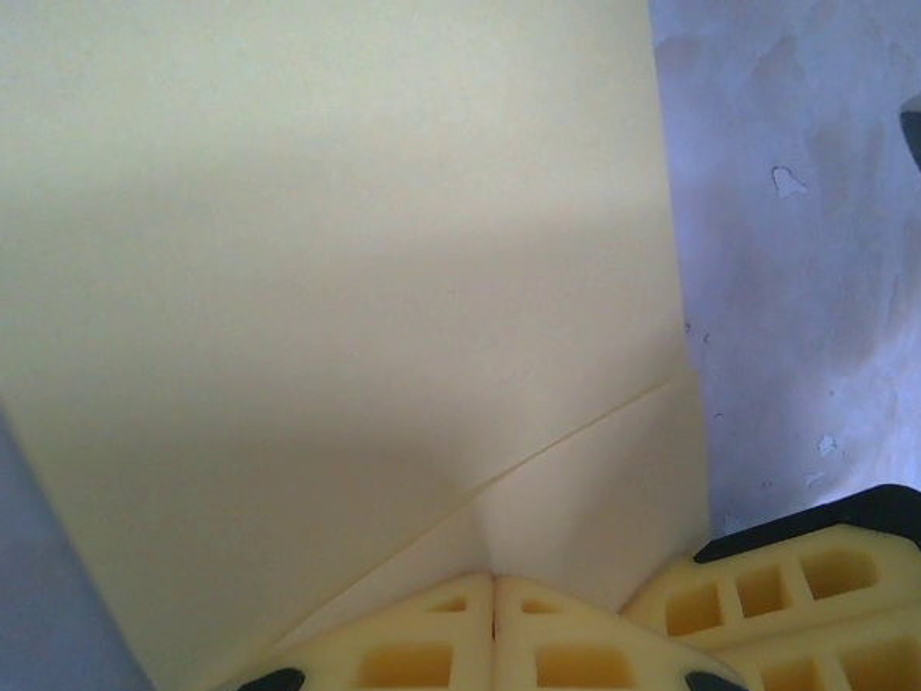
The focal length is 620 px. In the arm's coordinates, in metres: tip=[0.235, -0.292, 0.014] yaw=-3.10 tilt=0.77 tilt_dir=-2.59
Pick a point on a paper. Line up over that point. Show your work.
Paper: pixel (339, 254)
Where the gripper would land: (487, 603)
Error right in the image ~ -0.024 m
Error up in the image ~ 0.051 m
Image right, in the arm's axes = (cos(yaw), sin(yaw)) = (cos(-3.10), sin(-3.10)) = (-0.999, -0.042)
Image up, in the arm's axes = (-sin(yaw), cos(yaw)) = (0.042, -0.999)
Move = error right * image right + error up * image up = -0.024 * (-0.999, -0.042) + 0.051 * (0.042, -0.999) = (0.026, -0.050) m
Target = tip + move = (0.235, -0.292) + (0.026, -0.050) = (0.261, -0.342) m
Distance to move = sqrt(0.026**2 + (-0.050)**2) = 0.056 m
Lined up before the move (within 0.02 m)? 0.056 >= 0.02, so no
